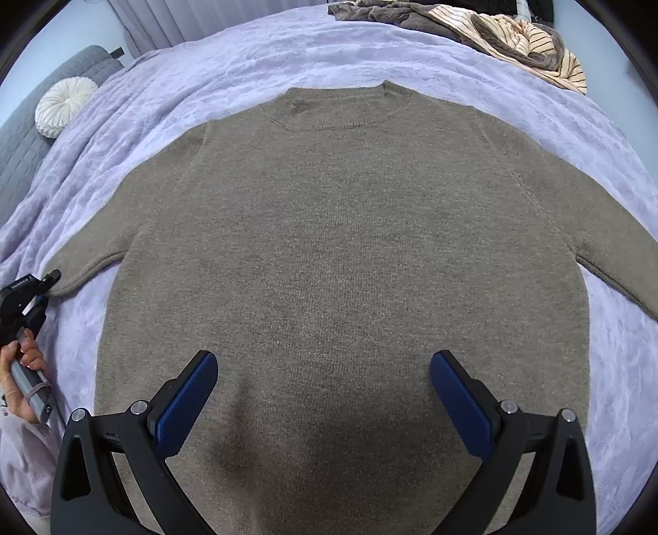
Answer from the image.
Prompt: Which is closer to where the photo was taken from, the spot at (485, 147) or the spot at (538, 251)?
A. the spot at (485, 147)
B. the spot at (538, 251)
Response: B.

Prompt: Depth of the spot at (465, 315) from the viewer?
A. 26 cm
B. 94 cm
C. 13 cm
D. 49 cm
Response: C.

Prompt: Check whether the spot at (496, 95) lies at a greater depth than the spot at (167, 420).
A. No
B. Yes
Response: B.

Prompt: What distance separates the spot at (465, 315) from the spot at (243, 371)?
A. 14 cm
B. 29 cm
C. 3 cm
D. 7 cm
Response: A.

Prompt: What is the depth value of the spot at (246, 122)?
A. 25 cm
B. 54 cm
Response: A.

